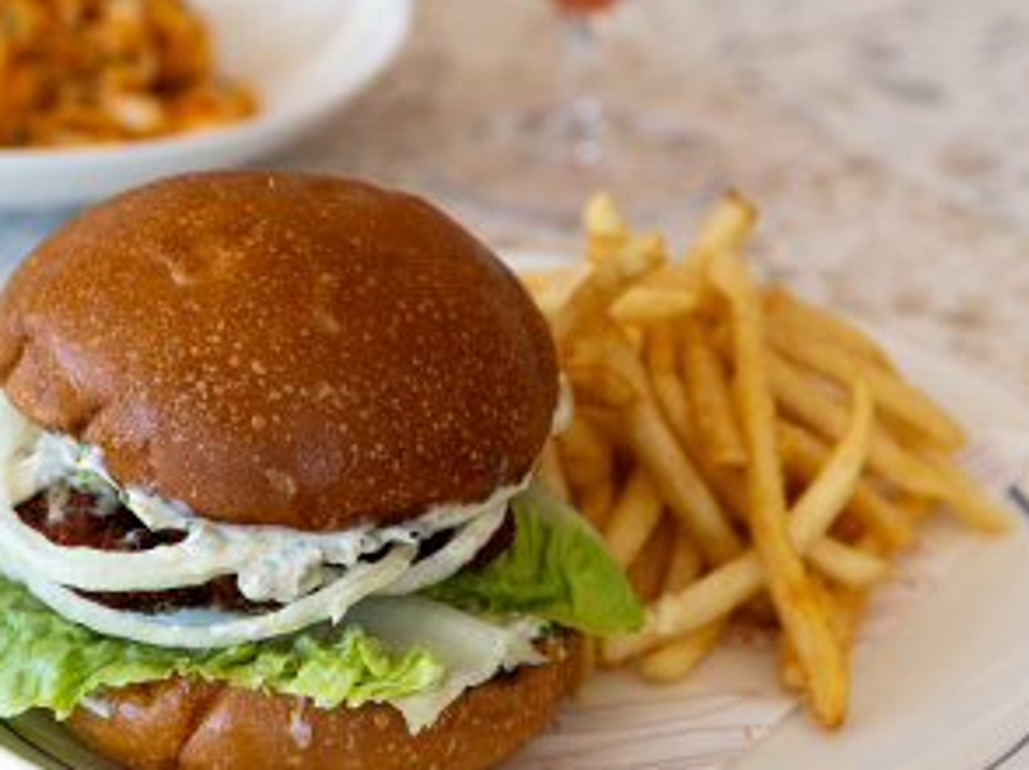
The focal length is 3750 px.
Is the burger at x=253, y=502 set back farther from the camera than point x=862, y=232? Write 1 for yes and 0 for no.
0
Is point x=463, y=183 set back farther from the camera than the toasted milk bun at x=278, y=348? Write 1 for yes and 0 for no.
1
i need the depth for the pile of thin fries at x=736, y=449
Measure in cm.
Estimated at 79.4cm.
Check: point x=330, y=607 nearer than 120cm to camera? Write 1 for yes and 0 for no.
1
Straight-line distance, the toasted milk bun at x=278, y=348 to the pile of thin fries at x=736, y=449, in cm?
It's about 13.1cm.
